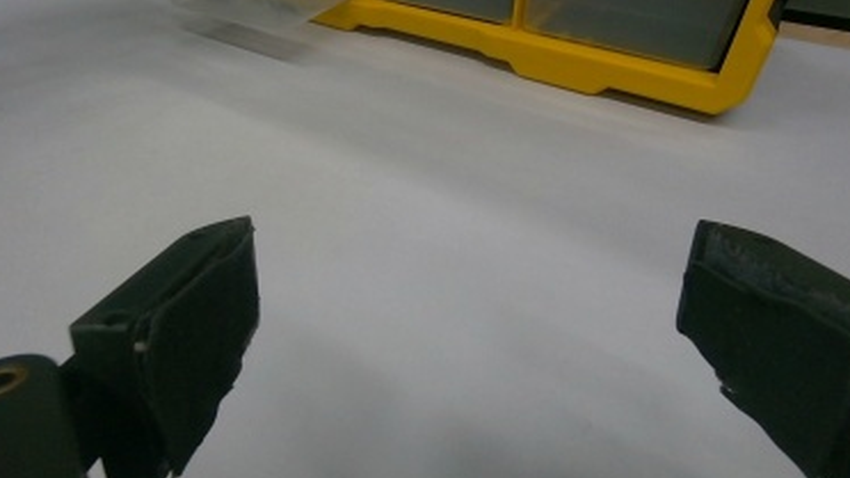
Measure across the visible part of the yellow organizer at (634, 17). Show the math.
Physical span ~ 27.5 cm
Edges: (341, 28), (775, 28)
Span in pixels = 775 - 341 = 434 px
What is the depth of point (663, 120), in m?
0.277
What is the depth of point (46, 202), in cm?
24.0
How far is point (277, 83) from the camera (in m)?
0.321
